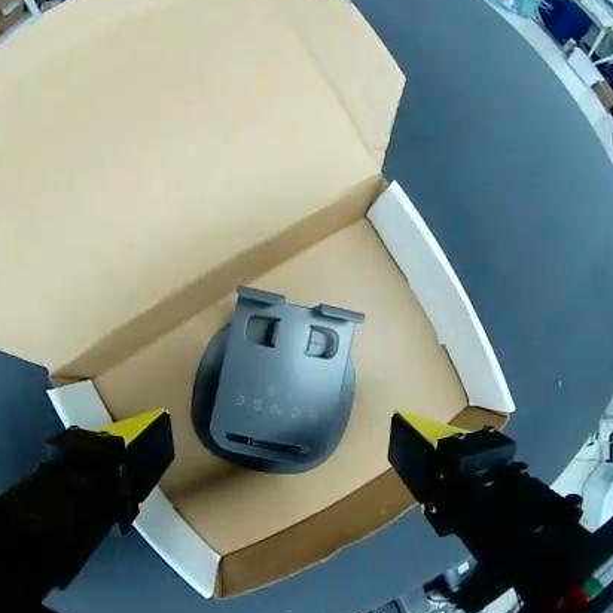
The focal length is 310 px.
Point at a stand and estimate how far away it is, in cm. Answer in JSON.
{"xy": [275, 384], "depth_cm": 13.9}
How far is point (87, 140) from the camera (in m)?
0.10
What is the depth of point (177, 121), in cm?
10.6
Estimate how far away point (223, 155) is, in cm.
11.4
